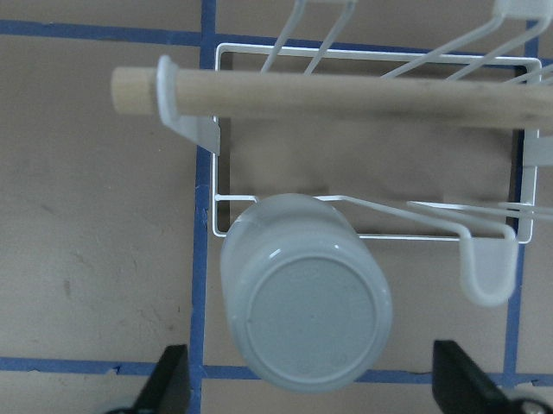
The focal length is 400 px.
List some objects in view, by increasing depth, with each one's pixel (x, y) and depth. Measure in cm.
wooden dowel: [223, 93], 11.1 cm
white mug: [308, 306], 13.3 cm
white wire rack: [488, 265], 14.0 cm

